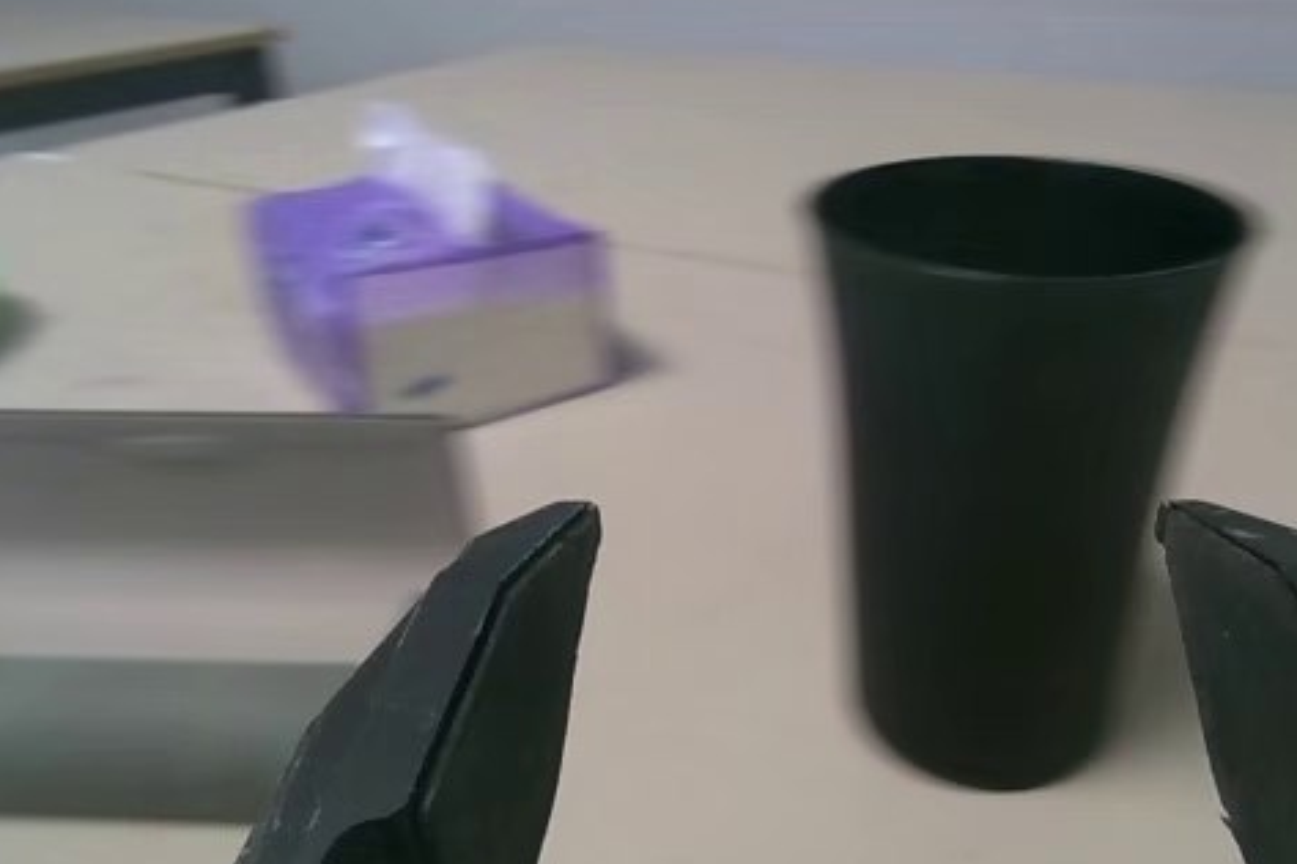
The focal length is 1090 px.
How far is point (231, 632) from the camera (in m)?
0.271
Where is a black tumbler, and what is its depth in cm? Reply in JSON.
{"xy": [1015, 464], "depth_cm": 18.1}
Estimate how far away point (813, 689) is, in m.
0.256
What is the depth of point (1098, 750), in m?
0.235
